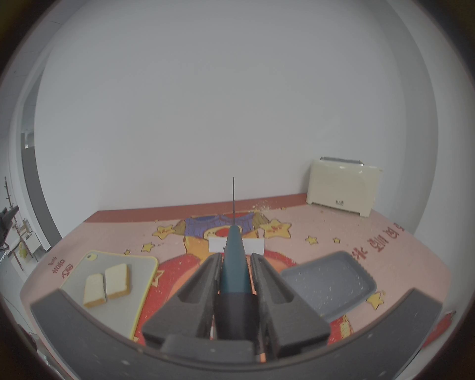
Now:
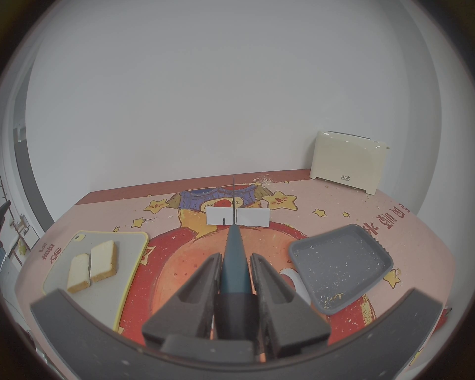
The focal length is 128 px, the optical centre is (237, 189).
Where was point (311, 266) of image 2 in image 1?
[297, 291]
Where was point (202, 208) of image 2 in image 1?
[205, 236]
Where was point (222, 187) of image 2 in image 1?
[223, 215]
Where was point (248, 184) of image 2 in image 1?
[247, 211]
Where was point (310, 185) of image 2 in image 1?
[305, 211]
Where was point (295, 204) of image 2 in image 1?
[289, 232]
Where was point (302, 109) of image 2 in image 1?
[297, 137]
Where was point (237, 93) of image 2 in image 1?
[237, 126]
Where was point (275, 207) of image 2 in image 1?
[271, 235]
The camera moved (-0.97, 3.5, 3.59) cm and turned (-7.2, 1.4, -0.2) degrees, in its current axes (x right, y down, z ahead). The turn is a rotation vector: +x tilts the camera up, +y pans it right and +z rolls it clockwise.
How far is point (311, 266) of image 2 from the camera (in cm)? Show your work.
Match in image 1: (297, 291)
Lens distortion: too large to triangulate
Estimated depth ~ 14.1 cm
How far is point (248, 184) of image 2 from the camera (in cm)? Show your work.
Match in image 1: (247, 211)
Lens distortion: small
With the camera's turn undone = (247, 211) rotated by (7.2, -1.4, 0.2) degrees = (244, 195)
Parallax in y = 195 - 184 = 11 px
Pixels from centre = 195 - 189 = 6 px
Depth = (focal length * move down - pixels from centre * move ahead) / parallax = (128 * 3.5 - 6 * 3.59) / 11 = (448 - 21.54) / 11 = 426.46 / 11 = 38.8 cm
